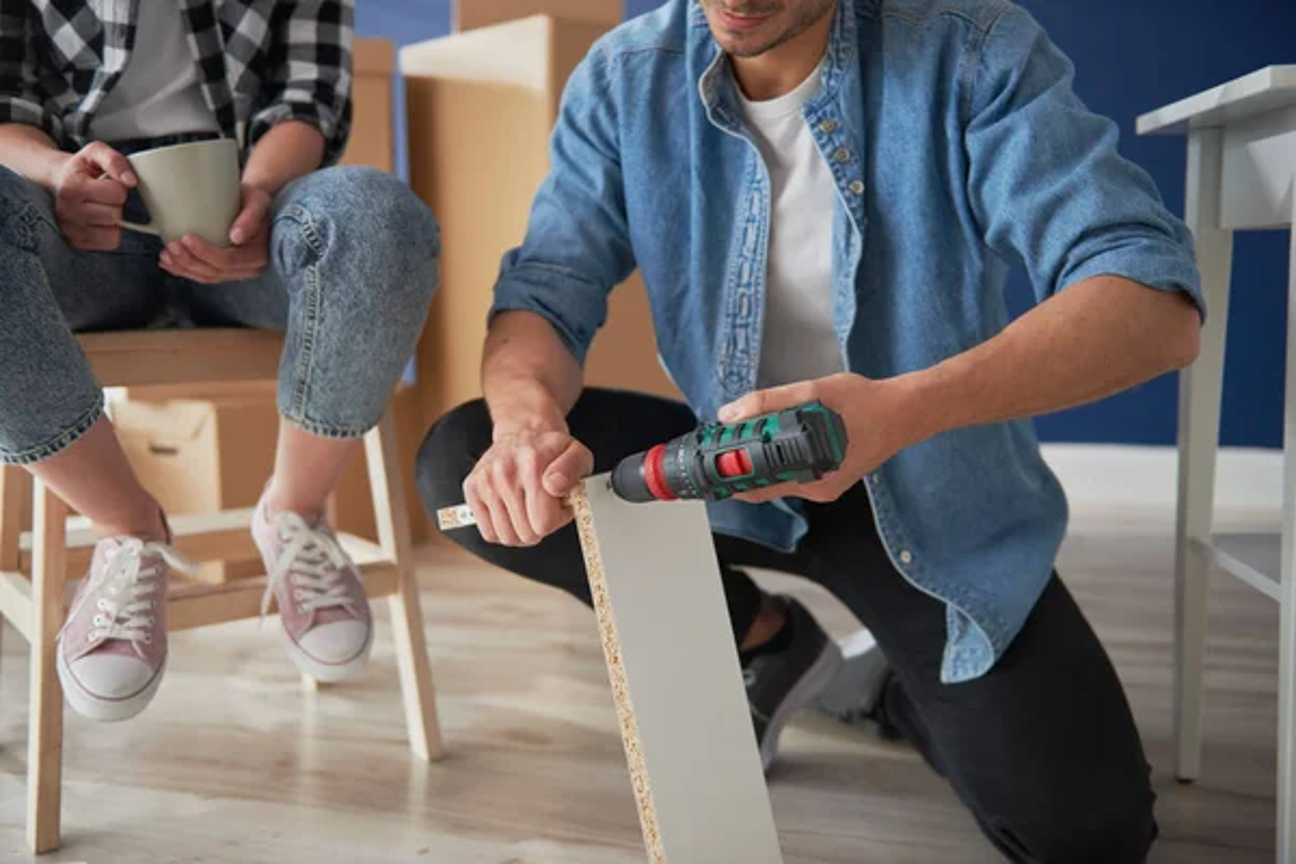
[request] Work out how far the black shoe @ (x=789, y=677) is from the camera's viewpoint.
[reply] 2.57 m
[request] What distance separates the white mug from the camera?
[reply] 2.20 m
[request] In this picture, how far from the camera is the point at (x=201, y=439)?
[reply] 3.41 m
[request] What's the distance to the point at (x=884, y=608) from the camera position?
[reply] 2.37 m
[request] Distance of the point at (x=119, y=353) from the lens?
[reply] 2.36 m
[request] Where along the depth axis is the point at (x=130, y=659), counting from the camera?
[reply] 2.21 m
